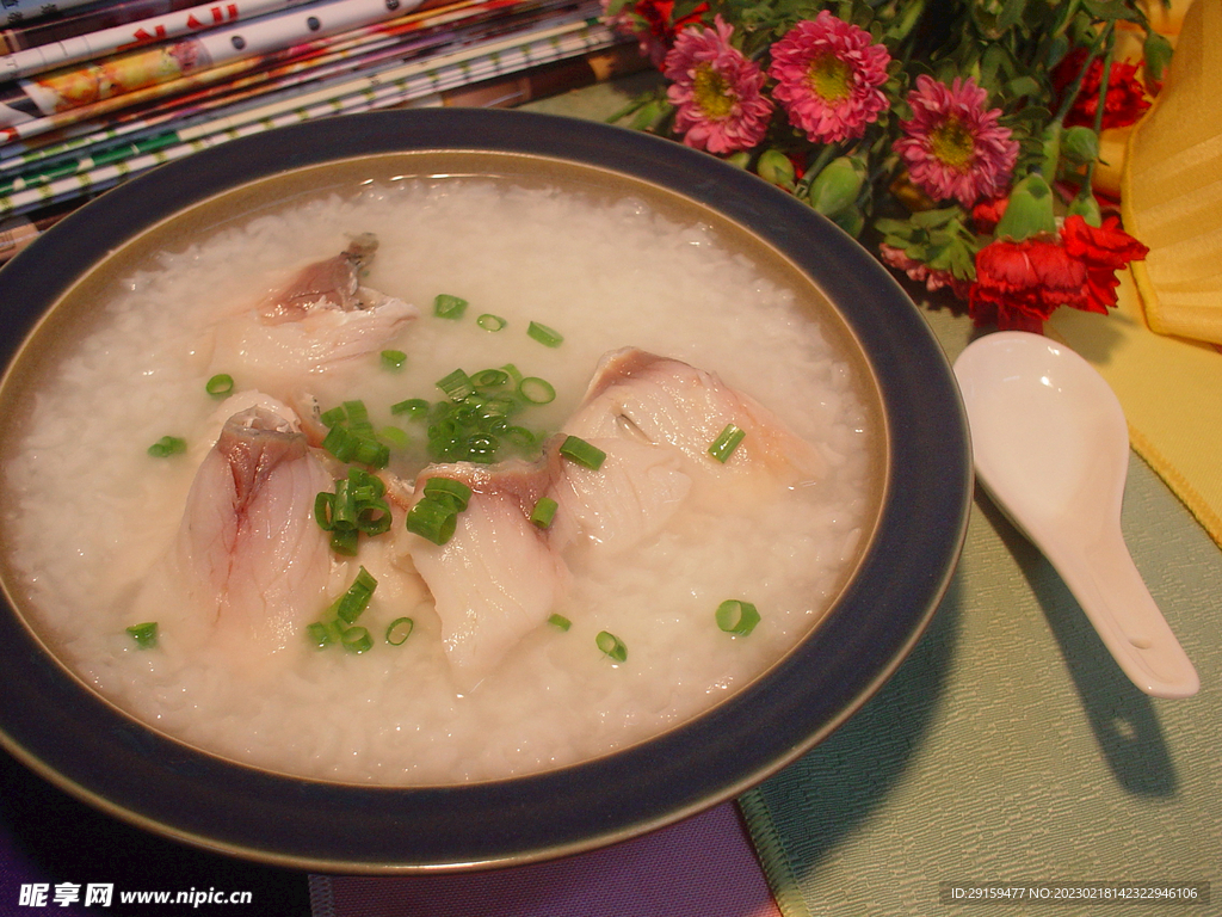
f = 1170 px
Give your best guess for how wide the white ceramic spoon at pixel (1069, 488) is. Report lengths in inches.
1.6 in

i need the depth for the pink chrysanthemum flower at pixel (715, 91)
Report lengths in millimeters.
419 mm

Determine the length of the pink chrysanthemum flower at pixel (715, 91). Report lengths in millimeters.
47 mm

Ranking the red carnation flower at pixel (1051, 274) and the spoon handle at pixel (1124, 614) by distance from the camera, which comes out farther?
The red carnation flower

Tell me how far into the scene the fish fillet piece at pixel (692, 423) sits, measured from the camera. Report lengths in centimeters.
32.4 cm

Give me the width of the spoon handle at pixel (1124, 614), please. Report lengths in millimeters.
17 mm

